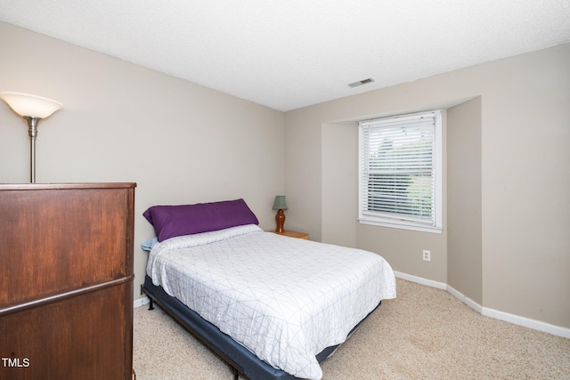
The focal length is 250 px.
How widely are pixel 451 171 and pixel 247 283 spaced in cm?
279

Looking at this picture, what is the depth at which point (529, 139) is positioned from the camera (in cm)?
227

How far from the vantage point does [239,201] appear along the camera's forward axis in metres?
3.36

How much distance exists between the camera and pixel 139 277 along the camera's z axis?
2658 millimetres

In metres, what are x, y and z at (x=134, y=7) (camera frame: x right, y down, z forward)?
(-1.07, -1.29, 1.74)

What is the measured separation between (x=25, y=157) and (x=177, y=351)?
2.01 m

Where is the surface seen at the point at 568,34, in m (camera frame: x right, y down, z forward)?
(2.32, -1.28, 2.02)

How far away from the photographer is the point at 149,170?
2.73m

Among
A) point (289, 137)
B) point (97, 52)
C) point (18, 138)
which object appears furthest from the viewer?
point (289, 137)

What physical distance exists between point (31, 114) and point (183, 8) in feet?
4.52

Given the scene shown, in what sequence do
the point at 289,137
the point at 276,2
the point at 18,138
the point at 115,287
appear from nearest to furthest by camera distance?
the point at 115,287 < the point at 276,2 < the point at 18,138 < the point at 289,137

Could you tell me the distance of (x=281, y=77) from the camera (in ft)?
9.58

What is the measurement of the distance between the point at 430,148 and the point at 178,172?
127 inches

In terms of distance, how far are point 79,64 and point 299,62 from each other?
208 centimetres

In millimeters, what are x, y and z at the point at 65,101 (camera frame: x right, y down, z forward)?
(-1972, -792, 2213)

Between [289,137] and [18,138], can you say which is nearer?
[18,138]

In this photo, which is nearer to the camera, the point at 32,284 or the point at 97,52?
the point at 32,284

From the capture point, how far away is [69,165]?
2.23m

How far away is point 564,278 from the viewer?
2.15 m

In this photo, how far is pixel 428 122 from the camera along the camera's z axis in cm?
321

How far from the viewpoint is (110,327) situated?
1.00m

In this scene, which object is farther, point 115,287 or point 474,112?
point 474,112

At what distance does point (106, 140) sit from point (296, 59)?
81.0 inches
